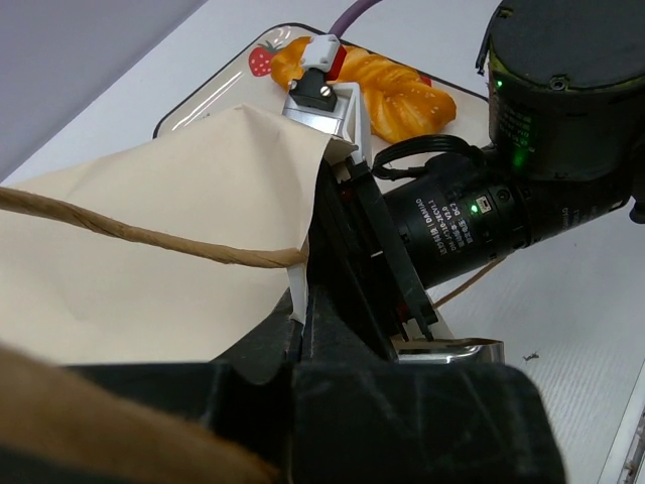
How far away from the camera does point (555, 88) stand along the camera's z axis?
4.66 inches

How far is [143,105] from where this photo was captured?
1.728 feet

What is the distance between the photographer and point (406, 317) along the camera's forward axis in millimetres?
182

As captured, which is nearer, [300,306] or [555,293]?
[300,306]

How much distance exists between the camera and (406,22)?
20.67 inches

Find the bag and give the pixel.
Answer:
[152, 292]

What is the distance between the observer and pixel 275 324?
0.333ft

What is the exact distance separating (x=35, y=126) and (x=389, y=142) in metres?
0.460

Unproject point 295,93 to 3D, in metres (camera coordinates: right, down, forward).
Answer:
(-0.016, -0.084, 0.215)

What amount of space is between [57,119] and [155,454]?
63.7 centimetres

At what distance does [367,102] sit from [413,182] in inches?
9.89

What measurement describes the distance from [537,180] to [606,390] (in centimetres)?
22.1

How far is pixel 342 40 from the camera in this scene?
20.26 inches

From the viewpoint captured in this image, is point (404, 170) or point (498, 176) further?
point (404, 170)

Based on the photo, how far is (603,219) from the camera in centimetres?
36.0

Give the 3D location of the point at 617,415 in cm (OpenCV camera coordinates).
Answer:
(21.6, 12.5, 28.9)

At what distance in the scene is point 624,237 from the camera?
0.349 metres

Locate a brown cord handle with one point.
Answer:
(152,240)

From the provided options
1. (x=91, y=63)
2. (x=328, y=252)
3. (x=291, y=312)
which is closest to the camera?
(x=291, y=312)
